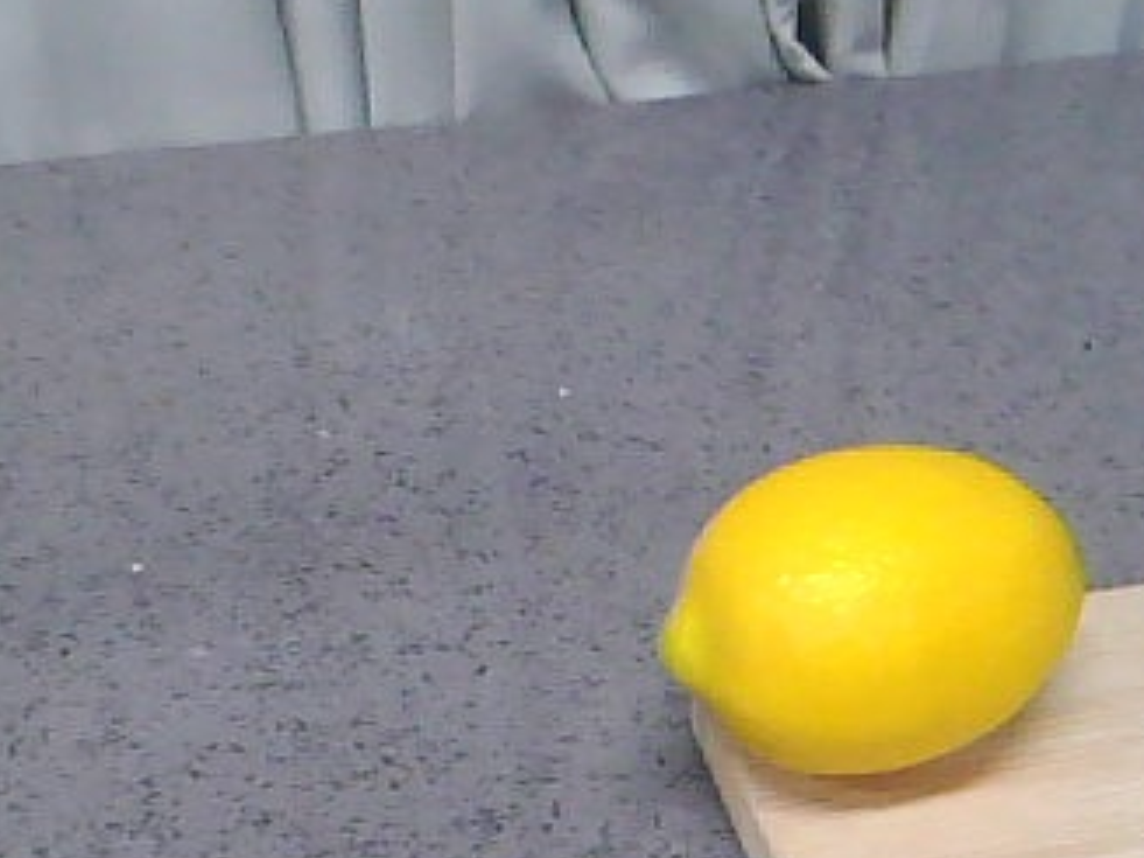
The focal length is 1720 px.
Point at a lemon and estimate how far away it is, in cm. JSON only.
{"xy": [879, 600], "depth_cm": 32.1}
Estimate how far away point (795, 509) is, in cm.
33.3
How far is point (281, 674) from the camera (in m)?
0.415
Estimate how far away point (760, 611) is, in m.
0.326
